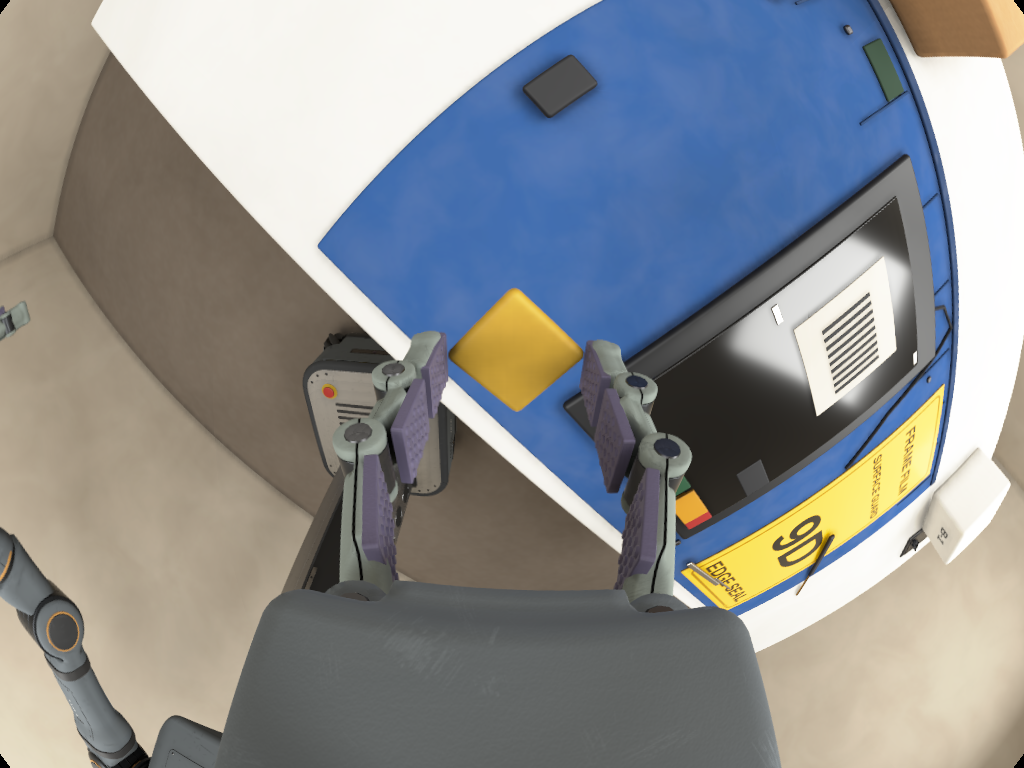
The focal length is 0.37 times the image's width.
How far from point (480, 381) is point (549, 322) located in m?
0.04

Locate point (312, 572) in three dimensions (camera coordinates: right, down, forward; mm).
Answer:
(-439, 415, 688)

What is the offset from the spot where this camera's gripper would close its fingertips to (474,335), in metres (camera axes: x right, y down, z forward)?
(-0.015, -0.018, 0.003)

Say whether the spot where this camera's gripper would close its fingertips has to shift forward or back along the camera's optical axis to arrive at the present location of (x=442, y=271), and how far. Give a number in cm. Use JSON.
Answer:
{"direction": "forward", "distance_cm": 14.1}

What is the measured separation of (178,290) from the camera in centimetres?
102.1

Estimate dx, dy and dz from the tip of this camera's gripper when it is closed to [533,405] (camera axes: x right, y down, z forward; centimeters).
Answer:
(1.9, 2.0, 20.5)

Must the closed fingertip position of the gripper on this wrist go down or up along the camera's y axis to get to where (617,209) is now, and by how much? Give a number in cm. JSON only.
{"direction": "up", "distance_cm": 12.7}

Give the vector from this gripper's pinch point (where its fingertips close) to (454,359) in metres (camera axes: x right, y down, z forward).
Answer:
(-0.024, -0.009, 0.008)

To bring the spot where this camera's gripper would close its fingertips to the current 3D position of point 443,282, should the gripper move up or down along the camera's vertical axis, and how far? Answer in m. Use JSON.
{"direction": "up", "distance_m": 0.078}

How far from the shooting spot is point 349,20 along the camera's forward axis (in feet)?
0.57

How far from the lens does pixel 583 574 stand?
1.82 m

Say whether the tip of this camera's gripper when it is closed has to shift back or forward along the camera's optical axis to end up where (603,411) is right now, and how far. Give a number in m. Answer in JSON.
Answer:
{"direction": "back", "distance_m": 0.022}

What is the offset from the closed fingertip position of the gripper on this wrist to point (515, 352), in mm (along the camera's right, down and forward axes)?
(0, -11, 6)

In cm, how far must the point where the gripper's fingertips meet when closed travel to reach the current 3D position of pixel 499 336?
1.8

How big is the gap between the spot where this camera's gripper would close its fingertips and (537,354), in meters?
0.01

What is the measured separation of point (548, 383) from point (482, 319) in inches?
1.47

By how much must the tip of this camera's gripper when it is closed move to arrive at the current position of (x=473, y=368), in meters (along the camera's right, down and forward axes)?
(-0.016, -0.005, 0.010)

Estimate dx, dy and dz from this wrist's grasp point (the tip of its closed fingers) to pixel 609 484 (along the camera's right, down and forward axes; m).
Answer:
(0.028, 0.031, -0.032)

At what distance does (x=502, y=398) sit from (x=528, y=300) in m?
0.04

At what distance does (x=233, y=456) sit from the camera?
1.43 meters
